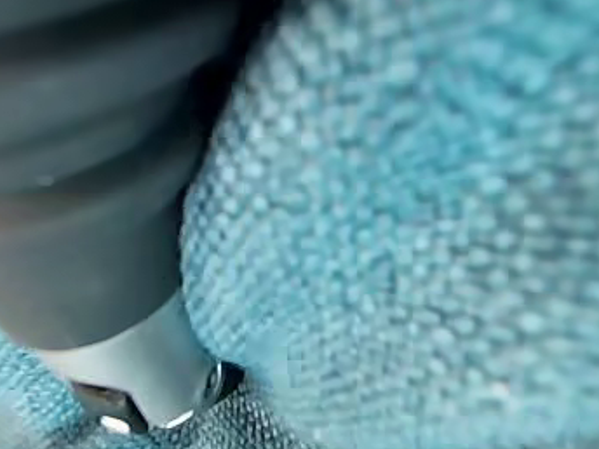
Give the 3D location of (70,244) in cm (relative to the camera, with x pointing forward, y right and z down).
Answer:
(6.4, -2.8, 0.2)

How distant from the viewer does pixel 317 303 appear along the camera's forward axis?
0.070 meters

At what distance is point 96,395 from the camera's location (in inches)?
3.49

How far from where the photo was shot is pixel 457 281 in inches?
2.35

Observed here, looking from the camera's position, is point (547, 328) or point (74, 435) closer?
point (547, 328)

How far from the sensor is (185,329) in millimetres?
82

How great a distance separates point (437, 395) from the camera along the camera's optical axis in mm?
65

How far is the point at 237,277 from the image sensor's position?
7.1cm

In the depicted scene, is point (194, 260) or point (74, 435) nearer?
point (194, 260)

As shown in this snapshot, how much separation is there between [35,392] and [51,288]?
0.038 metres

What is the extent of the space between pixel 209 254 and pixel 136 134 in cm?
1.9

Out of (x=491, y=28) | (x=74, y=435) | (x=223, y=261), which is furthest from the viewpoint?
(x=74, y=435)

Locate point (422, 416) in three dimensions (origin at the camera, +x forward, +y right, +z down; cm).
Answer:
(6.6, 1.5, 2.3)

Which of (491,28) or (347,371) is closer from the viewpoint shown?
(491,28)

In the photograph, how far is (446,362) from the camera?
63mm

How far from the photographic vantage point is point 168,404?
3.42 inches

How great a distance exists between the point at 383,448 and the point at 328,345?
1.5cm

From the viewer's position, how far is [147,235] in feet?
0.226

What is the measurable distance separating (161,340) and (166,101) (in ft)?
0.124

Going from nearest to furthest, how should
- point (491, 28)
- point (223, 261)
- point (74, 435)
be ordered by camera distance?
point (491, 28)
point (223, 261)
point (74, 435)

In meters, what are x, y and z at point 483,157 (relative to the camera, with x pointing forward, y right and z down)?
(0.054, 0.019, -0.007)

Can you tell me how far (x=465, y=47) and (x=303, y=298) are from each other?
37 millimetres
